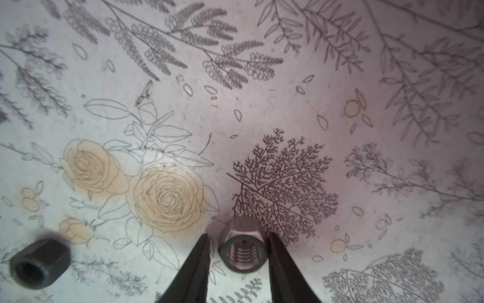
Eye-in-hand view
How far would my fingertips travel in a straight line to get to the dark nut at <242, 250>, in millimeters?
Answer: 3mm
